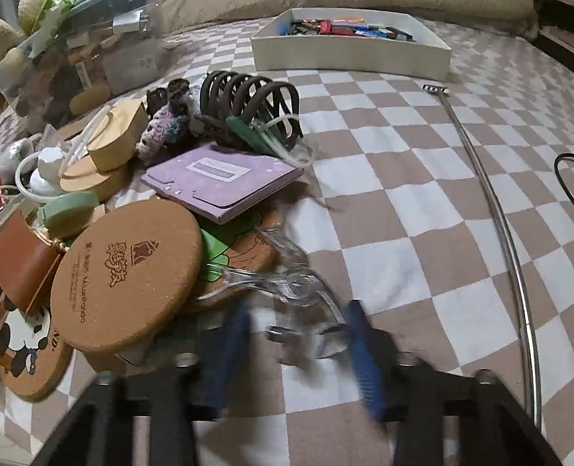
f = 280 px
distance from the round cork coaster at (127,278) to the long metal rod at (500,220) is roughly 8.1 inches
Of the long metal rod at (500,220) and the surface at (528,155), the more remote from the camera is the surface at (528,155).
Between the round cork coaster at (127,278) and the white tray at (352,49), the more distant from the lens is the white tray.
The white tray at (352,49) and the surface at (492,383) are 14.2 inches apart.
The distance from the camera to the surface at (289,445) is 3.3 inches.
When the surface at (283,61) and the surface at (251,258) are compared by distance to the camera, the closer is the surface at (251,258).
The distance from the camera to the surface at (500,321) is 4.0 inches.
